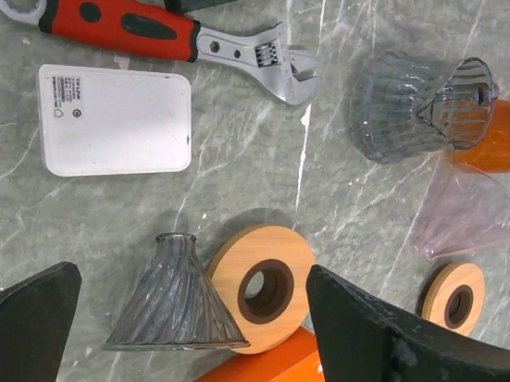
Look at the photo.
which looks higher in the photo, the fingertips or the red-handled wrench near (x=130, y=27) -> the red-handled wrench near (x=130, y=27)
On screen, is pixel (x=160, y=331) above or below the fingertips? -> below
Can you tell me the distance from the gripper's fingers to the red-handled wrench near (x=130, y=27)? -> 19.9 cm
